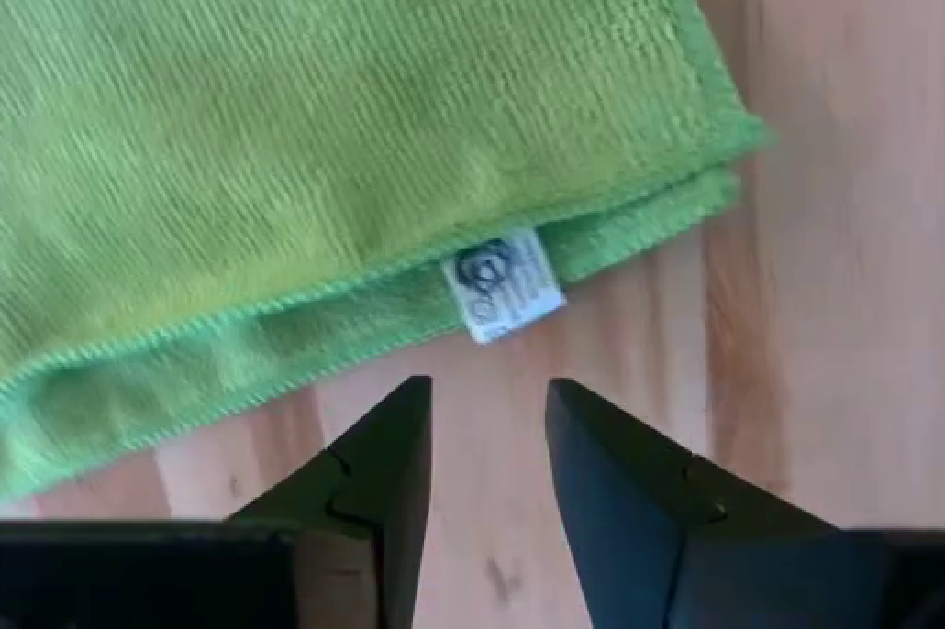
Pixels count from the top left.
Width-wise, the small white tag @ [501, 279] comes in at 2.0 cm.
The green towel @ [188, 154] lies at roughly 12.5 cm from the camera.
